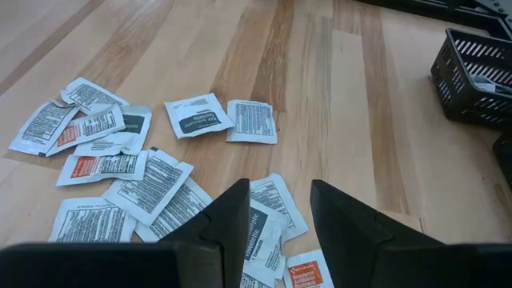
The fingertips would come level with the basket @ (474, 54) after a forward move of 24.9 centimetres.
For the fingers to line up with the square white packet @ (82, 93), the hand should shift 17.7 centimetres left.
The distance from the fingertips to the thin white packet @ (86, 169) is 17.0 centimetres.
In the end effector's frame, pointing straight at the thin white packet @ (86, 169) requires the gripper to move down.
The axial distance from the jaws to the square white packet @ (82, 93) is 15.1 centimetres.
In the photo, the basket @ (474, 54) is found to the right of the gripper.
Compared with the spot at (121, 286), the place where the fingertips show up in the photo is higher.
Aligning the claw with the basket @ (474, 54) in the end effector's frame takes 26.5 centimetres right and 4.9 centimetres up.
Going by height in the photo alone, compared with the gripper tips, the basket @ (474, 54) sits higher.
